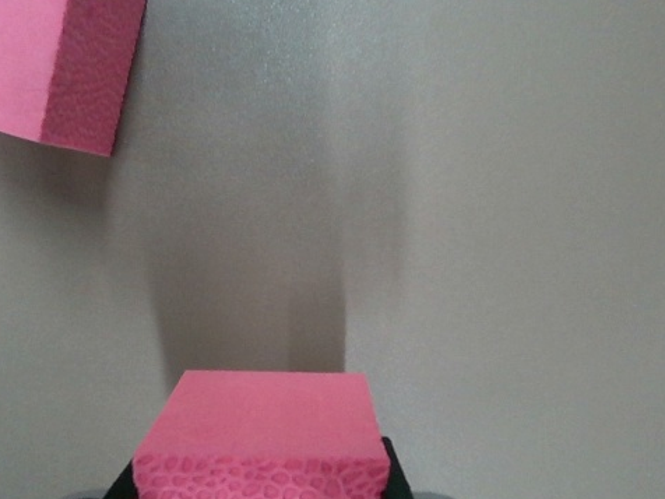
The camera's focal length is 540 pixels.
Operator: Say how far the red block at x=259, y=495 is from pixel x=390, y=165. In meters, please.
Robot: 0.12
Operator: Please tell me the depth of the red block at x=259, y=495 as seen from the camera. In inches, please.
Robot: 5
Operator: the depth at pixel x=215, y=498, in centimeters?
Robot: 12
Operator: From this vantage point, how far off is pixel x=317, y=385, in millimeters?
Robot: 164
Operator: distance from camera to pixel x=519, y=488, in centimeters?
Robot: 22
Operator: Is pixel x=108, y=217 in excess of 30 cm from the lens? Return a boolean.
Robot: false
